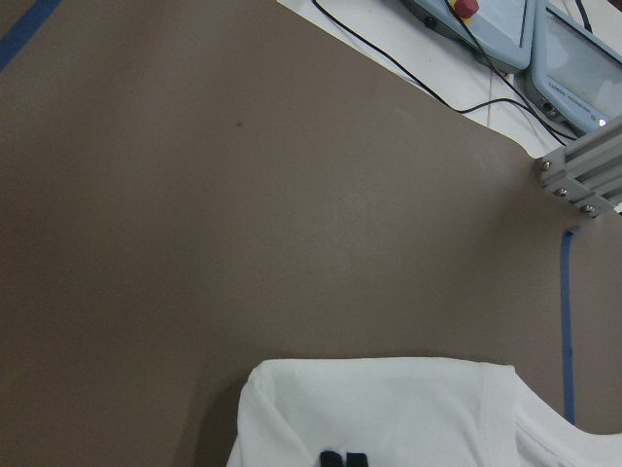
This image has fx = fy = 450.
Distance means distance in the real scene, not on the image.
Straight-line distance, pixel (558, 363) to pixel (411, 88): 23.3 centimetres.
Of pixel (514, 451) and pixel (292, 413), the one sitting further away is pixel (514, 451).
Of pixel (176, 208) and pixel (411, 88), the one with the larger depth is pixel (411, 88).
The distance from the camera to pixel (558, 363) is 32.2 centimetres.
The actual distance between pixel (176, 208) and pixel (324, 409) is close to 12.8 centimetres.
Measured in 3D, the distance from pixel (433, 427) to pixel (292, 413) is 8.9 centimetres.
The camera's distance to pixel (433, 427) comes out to 25.7 centimetres.
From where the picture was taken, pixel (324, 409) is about 22.9 centimetres away.
